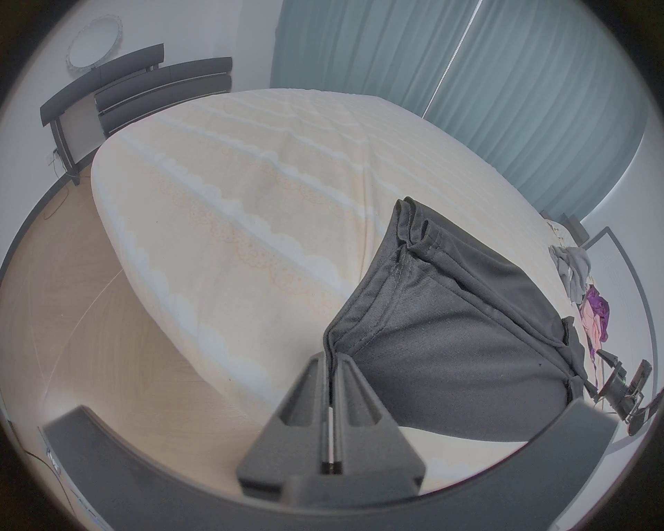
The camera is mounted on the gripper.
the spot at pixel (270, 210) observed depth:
13.5 centimetres
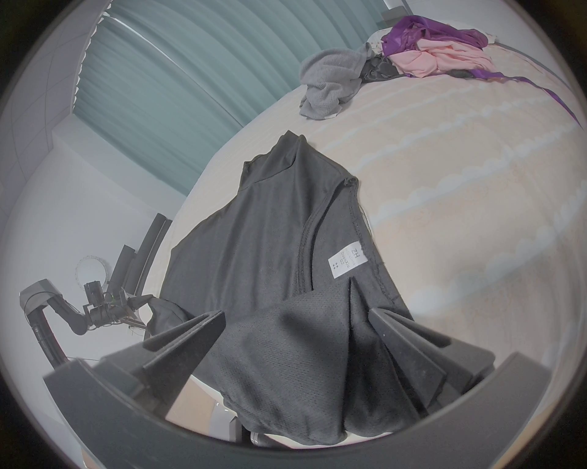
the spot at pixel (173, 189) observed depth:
215.7 centimetres
